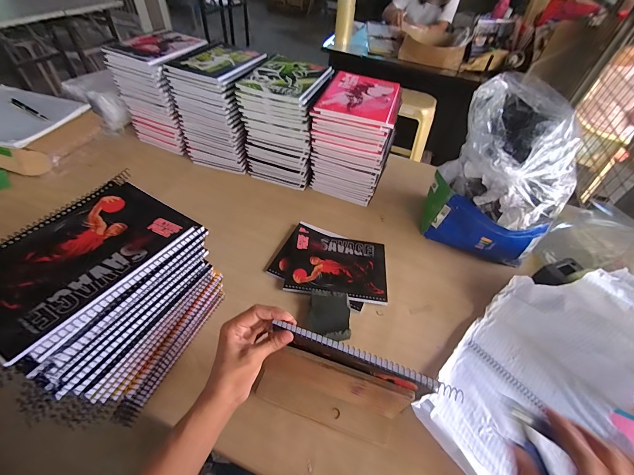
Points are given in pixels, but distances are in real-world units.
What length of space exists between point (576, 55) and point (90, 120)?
7.633 ft

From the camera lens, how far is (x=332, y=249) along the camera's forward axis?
62.3 centimetres

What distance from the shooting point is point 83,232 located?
342 mm

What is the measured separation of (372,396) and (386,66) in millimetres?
2314

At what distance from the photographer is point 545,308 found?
503mm

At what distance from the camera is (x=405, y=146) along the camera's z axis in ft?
6.763

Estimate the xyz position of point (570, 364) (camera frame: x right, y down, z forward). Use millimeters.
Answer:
(426, 215, 492)

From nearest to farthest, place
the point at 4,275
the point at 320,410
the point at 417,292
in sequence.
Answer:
the point at 4,275 < the point at 320,410 < the point at 417,292

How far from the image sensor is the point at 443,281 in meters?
0.603

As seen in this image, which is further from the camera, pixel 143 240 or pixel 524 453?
pixel 143 240

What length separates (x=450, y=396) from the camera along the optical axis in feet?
1.483

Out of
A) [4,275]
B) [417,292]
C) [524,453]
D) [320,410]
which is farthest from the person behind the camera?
[417,292]

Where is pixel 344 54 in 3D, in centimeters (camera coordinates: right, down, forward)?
(20.4, -135.2, 215.3)

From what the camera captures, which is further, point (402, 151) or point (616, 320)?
point (402, 151)

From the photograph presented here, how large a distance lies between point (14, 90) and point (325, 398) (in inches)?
46.30

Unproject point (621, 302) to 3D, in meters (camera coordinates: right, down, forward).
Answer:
(0.458, 0.097, 0.440)

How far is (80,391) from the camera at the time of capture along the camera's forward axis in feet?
0.995

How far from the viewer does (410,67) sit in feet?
6.858

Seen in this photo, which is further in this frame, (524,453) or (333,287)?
(333,287)

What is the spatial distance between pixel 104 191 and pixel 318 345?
346 mm

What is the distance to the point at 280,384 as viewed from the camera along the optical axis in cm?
43.9

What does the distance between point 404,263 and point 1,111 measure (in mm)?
1128

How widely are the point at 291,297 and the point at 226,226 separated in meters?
0.246
